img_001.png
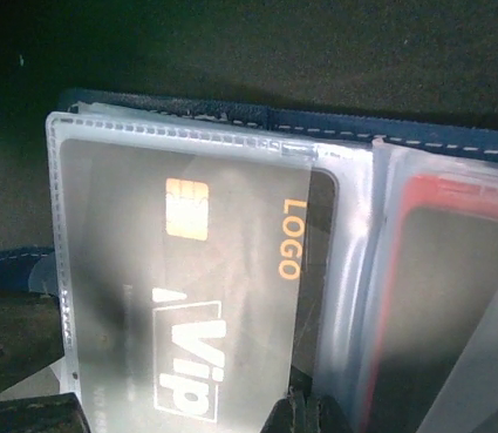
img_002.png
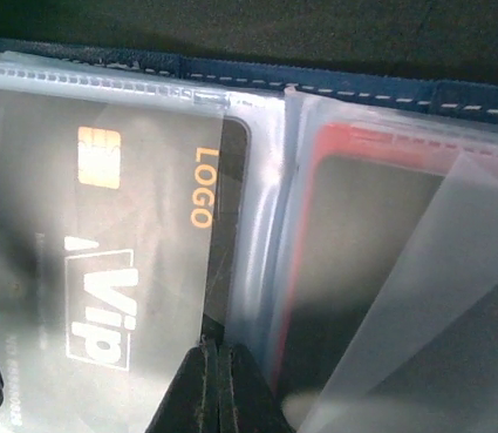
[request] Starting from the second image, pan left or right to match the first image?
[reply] left
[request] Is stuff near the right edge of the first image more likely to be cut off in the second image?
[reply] no
